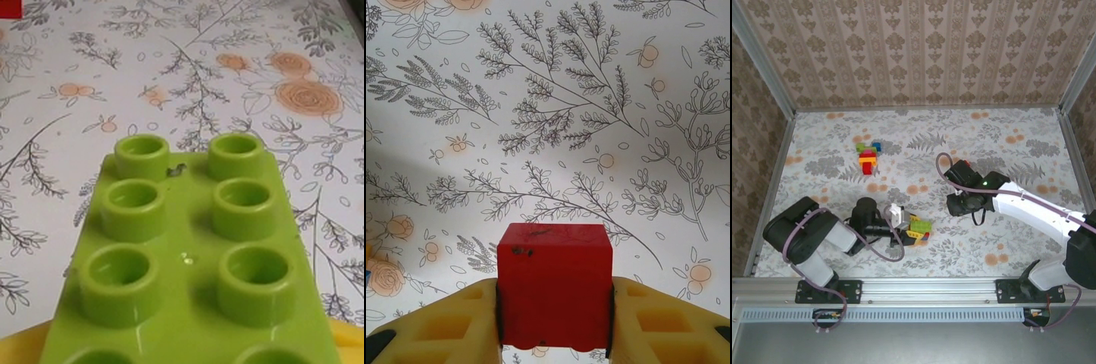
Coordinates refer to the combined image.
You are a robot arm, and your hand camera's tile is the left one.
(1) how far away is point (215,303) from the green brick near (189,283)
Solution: 0.5 centimetres
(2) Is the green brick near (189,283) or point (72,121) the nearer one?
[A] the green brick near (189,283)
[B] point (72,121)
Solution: A
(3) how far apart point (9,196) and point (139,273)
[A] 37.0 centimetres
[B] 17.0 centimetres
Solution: B
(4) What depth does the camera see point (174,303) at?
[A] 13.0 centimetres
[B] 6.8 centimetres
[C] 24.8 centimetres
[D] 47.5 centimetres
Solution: B
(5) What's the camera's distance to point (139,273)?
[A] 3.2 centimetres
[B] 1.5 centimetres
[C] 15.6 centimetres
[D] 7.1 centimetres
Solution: D
